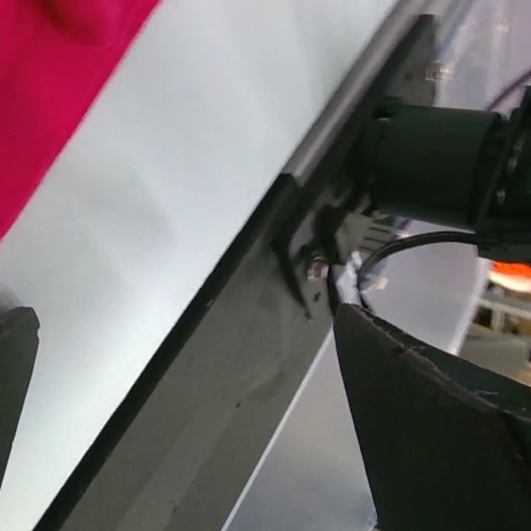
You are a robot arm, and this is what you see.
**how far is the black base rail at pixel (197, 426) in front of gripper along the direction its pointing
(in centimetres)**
1 centimetre

